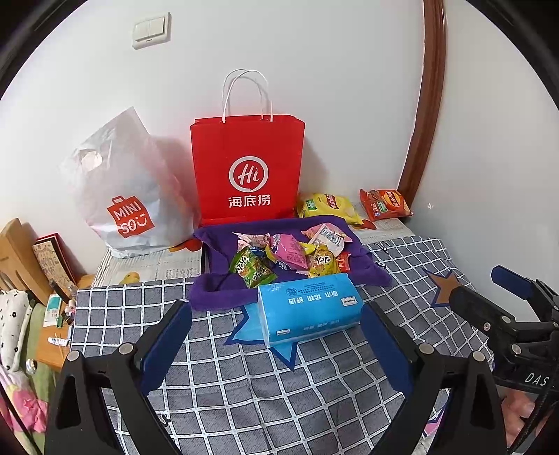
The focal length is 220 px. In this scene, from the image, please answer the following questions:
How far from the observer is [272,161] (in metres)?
0.433

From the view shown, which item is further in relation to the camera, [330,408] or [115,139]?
[115,139]

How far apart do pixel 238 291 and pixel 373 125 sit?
591 millimetres

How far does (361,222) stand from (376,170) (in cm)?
21.3

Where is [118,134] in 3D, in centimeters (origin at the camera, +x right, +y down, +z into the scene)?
(-26.6, -18.4, 25.5)

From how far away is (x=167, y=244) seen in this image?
18.15 inches

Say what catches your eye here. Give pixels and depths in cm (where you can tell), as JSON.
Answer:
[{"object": "orange chip bag", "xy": [384, 204], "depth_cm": 63.2}, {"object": "white plastic Miniso bag", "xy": [122, 189], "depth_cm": 33.1}, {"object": "purple cloth-lined tray", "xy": [217, 291]}, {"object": "red paper bag", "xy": [248, 172], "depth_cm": 43.8}, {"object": "book", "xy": [45, 259]}, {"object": "blue tissue pack", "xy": [309, 308], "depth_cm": 29.7}]

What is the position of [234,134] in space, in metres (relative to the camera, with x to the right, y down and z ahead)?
(-0.079, -0.211, 0.376)

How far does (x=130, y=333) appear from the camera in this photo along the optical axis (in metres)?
0.285

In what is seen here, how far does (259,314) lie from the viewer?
0.342 meters

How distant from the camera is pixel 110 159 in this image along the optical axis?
0.273 m

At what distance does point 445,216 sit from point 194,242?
767 mm

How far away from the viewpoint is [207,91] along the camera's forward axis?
377 millimetres

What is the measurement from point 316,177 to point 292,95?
254mm

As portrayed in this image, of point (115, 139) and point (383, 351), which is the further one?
point (115, 139)

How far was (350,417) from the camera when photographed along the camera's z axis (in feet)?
0.676

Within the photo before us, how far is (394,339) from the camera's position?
0.073 metres
